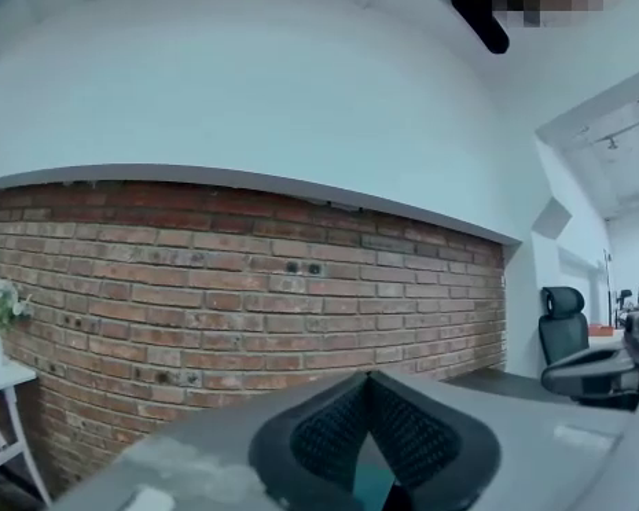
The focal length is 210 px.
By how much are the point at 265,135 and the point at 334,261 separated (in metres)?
0.444

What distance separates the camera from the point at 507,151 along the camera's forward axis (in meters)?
0.853

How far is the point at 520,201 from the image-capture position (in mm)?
790

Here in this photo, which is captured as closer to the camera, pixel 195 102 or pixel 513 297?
pixel 195 102

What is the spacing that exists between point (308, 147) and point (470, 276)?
0.880m

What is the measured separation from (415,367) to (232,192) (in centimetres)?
89.8

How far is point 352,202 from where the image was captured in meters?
0.673

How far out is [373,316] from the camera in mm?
676

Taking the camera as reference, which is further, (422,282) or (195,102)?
(422,282)

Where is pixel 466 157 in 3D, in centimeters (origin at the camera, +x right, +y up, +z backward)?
(66.6, 47.9, -77.0)

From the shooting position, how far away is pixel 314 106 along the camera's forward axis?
62.8 centimetres

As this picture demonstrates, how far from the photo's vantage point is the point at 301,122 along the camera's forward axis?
1.981 feet

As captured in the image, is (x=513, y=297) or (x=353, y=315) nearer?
(x=353, y=315)

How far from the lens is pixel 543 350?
51.6 cm

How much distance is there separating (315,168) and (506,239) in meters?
0.987

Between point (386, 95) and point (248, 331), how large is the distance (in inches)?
40.40

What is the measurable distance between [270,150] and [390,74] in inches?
29.40

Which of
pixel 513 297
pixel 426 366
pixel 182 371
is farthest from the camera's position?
pixel 513 297

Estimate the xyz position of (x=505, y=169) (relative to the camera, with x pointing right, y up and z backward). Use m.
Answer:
(1.036, 0.523, -0.856)

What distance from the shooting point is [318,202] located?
2.351 ft

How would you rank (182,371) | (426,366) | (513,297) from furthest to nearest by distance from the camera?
(513,297) → (426,366) → (182,371)

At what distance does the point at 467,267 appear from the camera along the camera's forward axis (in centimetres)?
81.5

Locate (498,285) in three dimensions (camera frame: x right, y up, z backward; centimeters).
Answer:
(94.0, -15.2, -84.3)
